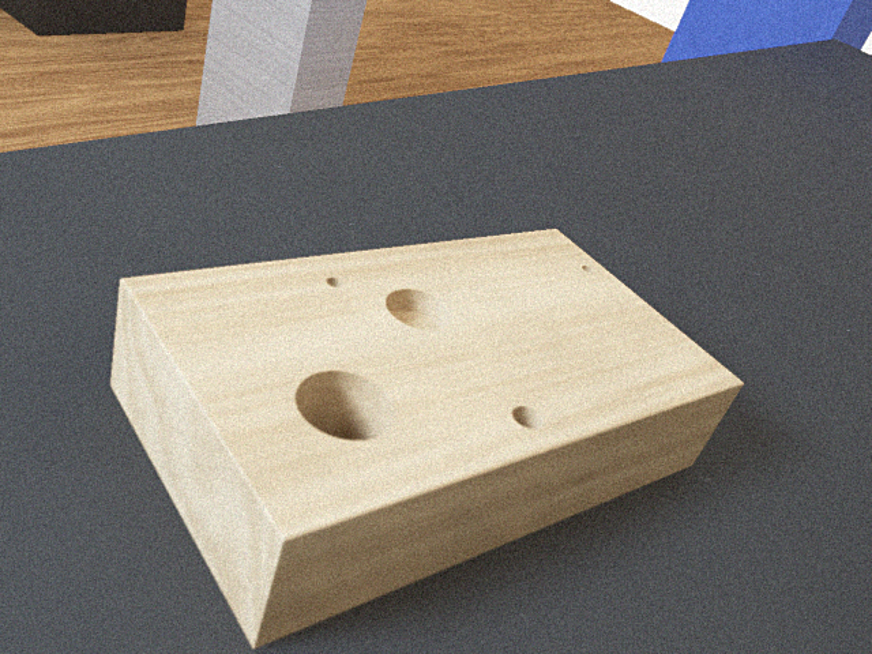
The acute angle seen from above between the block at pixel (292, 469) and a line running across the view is 36 deg.
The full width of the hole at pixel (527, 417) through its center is 0.010 meters.
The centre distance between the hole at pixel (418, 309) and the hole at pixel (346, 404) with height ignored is 0.056 meters.
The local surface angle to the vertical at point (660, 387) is 90 deg.
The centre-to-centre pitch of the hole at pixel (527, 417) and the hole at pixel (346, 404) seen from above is 0.053 meters.
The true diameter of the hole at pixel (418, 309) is 0.022 meters.
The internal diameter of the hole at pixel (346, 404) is 0.027 meters.
